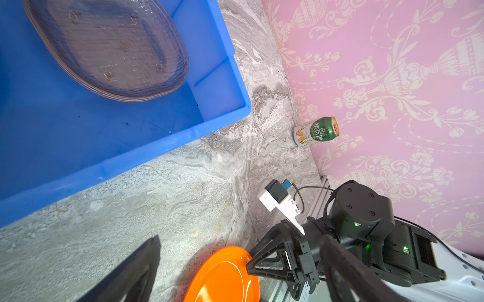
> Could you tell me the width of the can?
5.8 centimeters, roughly.
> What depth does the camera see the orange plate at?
26.3 centimeters.
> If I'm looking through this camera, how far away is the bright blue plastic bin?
Its depth is about 17.2 centimeters.
